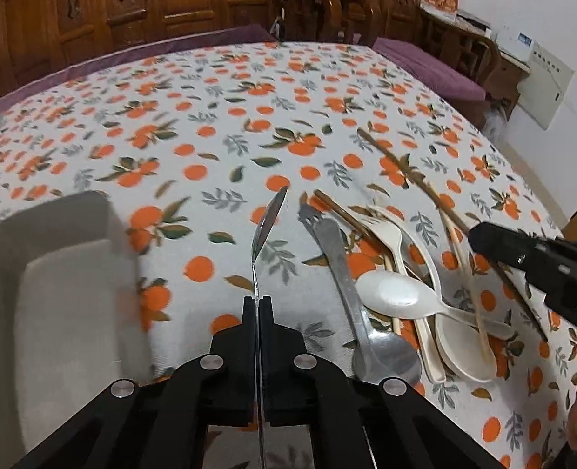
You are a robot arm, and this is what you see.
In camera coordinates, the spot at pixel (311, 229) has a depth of 227 mm.
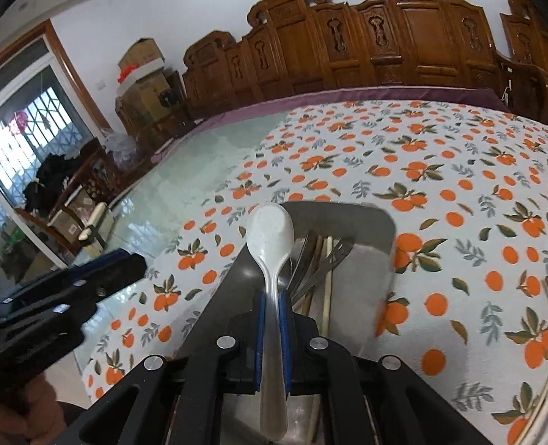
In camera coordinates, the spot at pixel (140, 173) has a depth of 1594 mm.
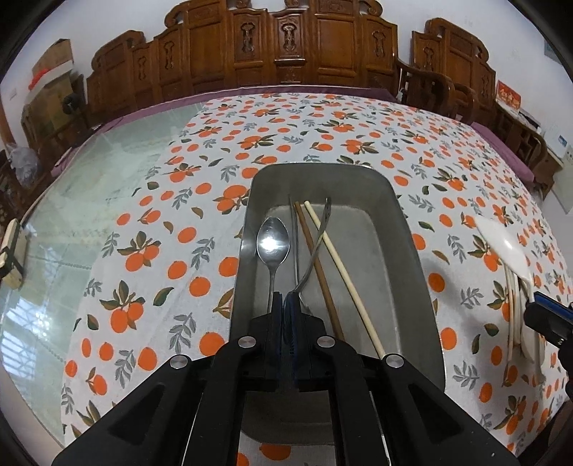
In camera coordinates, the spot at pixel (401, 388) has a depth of 51 mm.
